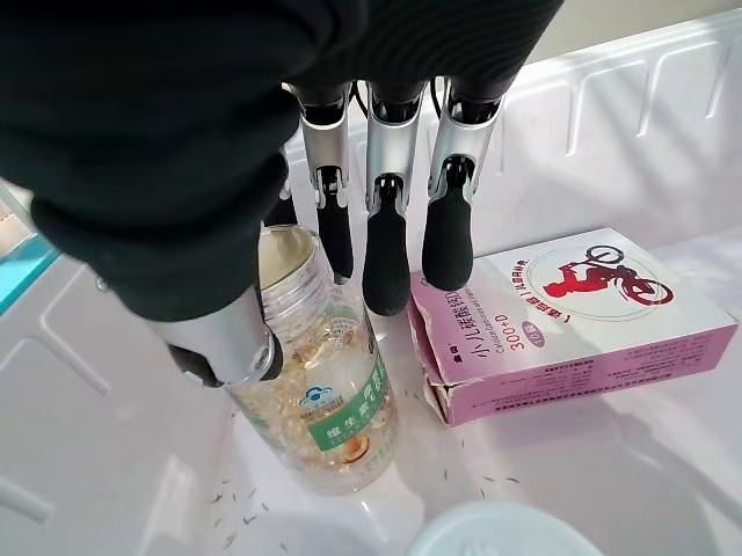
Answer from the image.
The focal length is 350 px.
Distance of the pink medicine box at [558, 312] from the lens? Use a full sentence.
From the viewpoint of this photo, the pink medicine box at [558, 312] is 149 millimeters away.

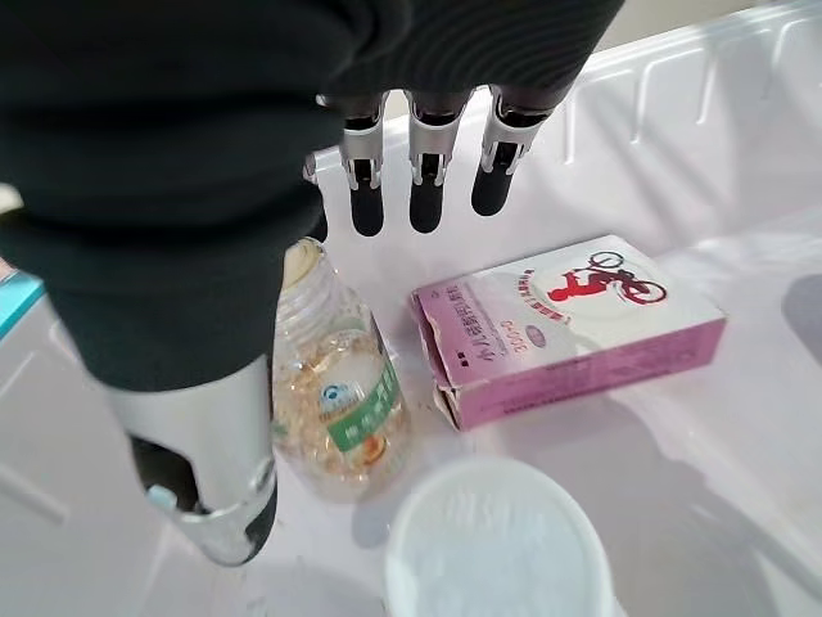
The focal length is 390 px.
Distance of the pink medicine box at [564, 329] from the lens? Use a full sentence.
From the viewpoint of this photo, the pink medicine box at [564, 329] is 165 millimeters away.

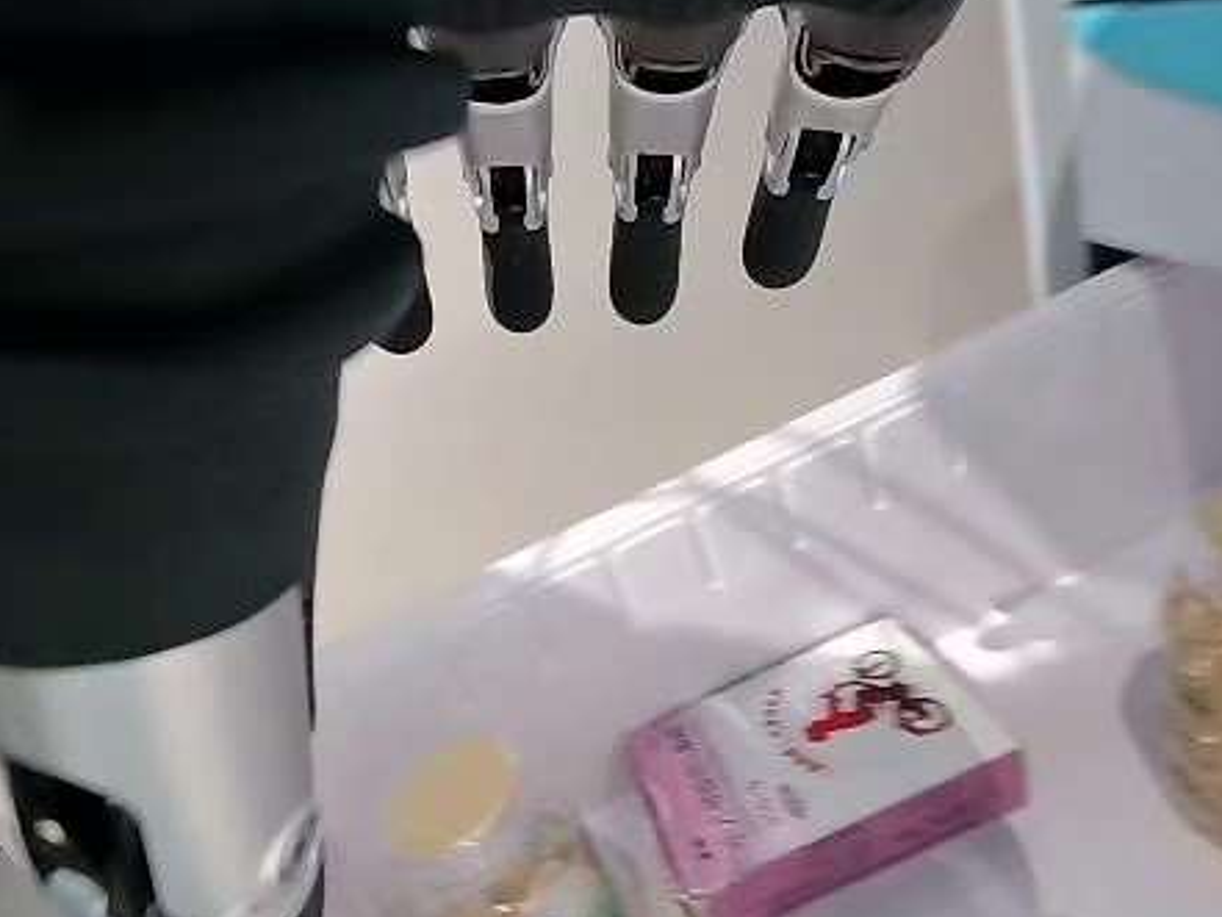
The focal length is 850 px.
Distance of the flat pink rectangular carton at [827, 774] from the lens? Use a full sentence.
From the viewpoint of this photo, the flat pink rectangular carton at [827, 774] is 266 millimeters away.

